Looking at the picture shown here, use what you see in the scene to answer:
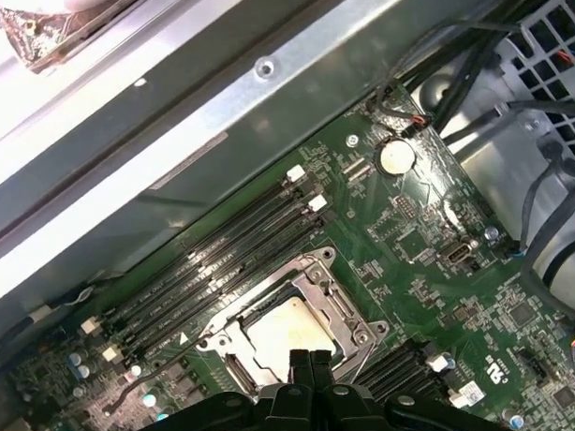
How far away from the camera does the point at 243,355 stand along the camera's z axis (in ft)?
0.72

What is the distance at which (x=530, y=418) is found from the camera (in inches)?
8.83

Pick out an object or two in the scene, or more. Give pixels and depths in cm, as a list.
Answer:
- board (153,365): 22.7 cm

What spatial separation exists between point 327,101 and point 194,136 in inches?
4.37

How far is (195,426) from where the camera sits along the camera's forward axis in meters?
0.09

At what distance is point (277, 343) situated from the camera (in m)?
0.22

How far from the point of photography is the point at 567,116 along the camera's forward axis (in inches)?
8.42

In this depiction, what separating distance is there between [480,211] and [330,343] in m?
0.12

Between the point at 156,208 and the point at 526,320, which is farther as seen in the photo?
the point at 526,320

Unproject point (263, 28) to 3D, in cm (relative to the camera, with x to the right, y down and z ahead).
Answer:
(-0.5, -3.7, 7.5)

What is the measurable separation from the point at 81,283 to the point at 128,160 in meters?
0.15

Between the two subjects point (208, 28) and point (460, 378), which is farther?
point (460, 378)

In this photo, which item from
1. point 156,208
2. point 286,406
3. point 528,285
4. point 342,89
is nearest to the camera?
point 286,406

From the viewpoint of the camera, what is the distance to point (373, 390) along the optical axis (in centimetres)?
22.1

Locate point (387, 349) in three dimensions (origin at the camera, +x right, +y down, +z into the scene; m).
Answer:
(0.061, 0.082, 0.225)

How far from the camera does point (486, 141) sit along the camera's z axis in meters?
0.24

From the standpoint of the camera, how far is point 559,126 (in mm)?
223
